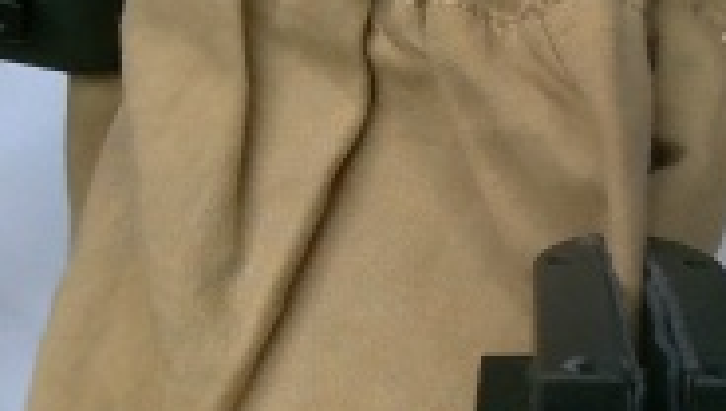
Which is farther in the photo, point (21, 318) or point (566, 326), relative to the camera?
point (21, 318)

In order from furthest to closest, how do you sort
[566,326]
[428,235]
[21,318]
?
[21,318]
[428,235]
[566,326]

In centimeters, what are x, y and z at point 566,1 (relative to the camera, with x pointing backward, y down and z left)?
(-11.7, -2.8, -2.8)

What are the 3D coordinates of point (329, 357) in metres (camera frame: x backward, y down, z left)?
(-0.116, 0.020, 0.004)

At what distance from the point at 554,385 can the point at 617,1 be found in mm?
62

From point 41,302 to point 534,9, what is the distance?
0.591 ft

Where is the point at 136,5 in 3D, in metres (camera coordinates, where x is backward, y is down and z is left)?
(-0.143, -0.031, 0.034)

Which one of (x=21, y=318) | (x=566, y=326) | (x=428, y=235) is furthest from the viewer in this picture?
(x=21, y=318)

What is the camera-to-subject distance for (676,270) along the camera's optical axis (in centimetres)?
9.0

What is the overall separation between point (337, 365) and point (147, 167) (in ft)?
0.131

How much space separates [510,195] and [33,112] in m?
0.233

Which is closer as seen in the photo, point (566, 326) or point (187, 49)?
point (566, 326)

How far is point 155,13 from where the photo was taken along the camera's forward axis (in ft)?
0.464

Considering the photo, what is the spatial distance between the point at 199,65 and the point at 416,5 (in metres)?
0.035

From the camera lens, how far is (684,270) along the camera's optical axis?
9.0 cm

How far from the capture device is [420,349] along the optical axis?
0.366ft

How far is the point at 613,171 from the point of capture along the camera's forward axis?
0.101 meters

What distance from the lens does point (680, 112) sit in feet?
0.383

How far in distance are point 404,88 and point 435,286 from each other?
1.47 inches

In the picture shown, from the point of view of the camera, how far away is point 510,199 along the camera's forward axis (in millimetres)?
119

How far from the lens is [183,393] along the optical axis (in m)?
0.120

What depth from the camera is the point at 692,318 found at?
0.079 metres
